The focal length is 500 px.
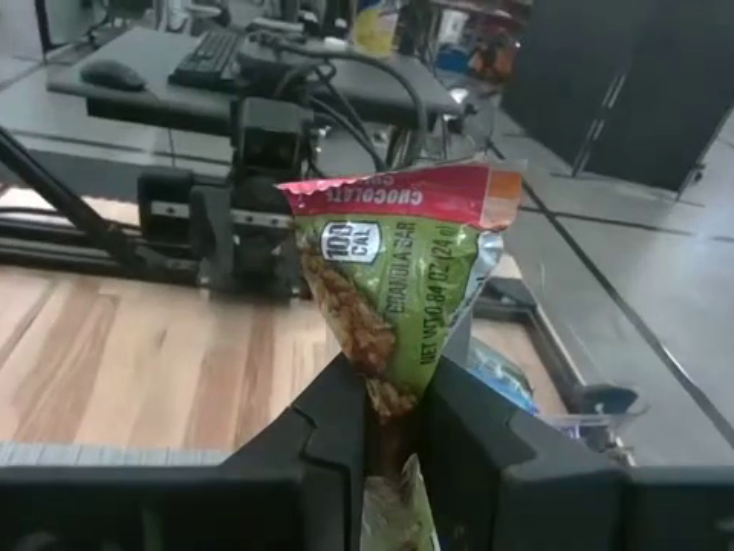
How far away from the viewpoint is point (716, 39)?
3994mm

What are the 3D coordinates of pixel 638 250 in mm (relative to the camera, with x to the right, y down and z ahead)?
(1772, -165, 3340)

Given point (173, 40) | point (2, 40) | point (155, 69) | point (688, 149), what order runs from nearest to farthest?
point (155, 69), point (173, 40), point (2, 40), point (688, 149)

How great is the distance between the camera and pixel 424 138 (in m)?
1.043

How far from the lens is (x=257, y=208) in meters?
0.394

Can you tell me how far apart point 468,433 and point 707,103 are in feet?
16.934

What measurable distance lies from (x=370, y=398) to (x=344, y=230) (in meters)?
0.031

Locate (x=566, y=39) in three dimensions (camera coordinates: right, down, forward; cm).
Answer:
(176.8, -210.1, 450.0)

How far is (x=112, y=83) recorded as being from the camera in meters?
0.921

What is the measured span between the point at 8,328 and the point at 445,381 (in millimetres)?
541

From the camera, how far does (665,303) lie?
2.830m

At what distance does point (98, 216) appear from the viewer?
0.540m

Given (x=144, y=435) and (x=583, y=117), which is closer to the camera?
(x=144, y=435)

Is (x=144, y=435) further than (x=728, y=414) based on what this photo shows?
No

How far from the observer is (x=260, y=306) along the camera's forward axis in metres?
0.594

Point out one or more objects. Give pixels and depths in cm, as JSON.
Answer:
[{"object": "wrapper", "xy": [387, 394], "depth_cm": 8.8}]

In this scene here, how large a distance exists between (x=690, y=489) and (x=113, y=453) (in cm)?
44.7

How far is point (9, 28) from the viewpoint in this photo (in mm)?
3282
